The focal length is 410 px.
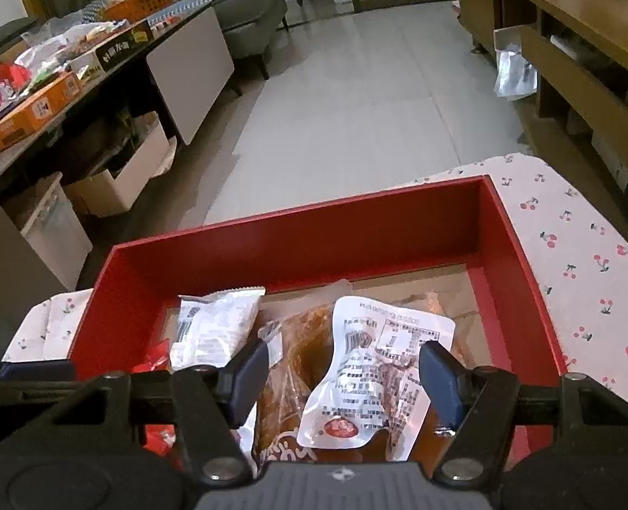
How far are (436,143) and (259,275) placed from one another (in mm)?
743

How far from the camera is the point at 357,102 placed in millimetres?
1164

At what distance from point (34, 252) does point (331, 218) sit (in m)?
0.474

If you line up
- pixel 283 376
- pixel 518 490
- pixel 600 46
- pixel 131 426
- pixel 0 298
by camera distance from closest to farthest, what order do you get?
pixel 518 490 < pixel 131 426 < pixel 283 376 < pixel 600 46 < pixel 0 298

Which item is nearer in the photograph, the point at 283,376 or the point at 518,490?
the point at 518,490

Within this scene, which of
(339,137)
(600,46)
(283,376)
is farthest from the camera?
(339,137)

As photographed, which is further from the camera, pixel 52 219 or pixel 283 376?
pixel 52 219

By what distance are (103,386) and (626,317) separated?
0.960ft

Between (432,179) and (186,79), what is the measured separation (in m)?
0.907

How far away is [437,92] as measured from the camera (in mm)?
1099

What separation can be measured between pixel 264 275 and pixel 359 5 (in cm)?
236.7

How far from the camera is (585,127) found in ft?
1.853

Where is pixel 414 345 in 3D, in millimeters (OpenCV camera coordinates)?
(50, 46, 199)

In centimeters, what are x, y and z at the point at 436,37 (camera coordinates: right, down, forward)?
(50.5, -92.3, 149.0)

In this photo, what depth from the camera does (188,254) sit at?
0.971ft

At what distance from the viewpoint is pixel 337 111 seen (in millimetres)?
1153

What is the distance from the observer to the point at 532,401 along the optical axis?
80 mm

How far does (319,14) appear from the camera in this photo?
2242 millimetres

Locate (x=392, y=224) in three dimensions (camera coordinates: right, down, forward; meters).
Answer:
(0.052, -0.021, 0.268)

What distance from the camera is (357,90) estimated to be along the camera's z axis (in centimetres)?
123.2

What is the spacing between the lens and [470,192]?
24.8 centimetres

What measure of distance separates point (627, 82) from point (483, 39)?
0.813m

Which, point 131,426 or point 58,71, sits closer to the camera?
point 131,426
